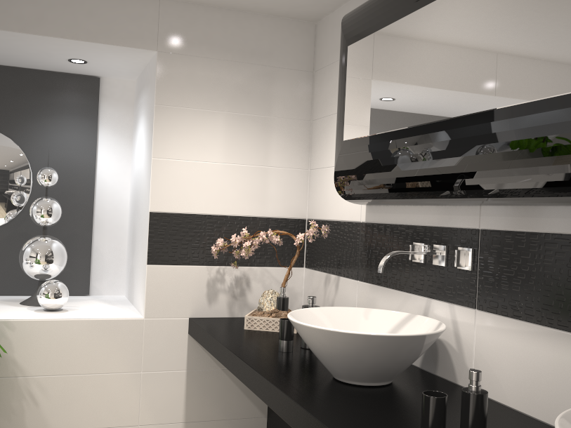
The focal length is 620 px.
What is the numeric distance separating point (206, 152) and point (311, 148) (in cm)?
61

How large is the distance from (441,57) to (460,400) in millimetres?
1099

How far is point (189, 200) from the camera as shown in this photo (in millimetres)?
3308

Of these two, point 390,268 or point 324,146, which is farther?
point 324,146

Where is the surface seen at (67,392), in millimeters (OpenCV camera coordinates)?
(-1096, 897, 3095)

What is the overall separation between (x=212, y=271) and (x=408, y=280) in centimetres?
120

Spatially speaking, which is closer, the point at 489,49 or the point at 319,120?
the point at 489,49

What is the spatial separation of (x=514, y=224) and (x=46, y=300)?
2.37 meters

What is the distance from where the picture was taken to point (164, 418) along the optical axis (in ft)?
10.8

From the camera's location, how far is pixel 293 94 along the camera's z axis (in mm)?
3517

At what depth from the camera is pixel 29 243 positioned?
11.3 ft

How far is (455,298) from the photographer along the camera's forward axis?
2.27 meters

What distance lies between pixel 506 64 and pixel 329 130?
1685mm

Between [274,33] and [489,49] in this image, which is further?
[274,33]

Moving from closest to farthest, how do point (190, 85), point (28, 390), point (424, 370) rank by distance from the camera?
point (424, 370)
point (28, 390)
point (190, 85)

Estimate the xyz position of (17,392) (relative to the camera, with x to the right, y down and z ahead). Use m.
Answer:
(-1.31, 0.87, 3.01)

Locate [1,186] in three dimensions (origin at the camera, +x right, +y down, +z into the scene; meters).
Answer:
(-1.70, -0.16, 3.68)

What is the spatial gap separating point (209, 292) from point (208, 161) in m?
0.71

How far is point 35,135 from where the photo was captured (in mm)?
3780

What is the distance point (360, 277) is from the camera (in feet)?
9.64

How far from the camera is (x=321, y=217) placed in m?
3.38

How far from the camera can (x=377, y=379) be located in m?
2.12

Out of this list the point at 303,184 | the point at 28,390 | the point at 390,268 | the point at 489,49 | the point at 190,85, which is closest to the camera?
the point at 489,49
